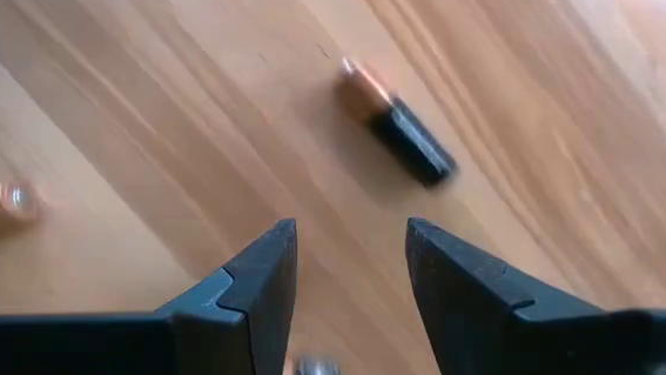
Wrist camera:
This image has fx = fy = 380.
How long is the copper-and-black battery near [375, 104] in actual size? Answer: 49 mm or so.
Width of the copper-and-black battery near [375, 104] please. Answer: Somewhere near 15 mm.
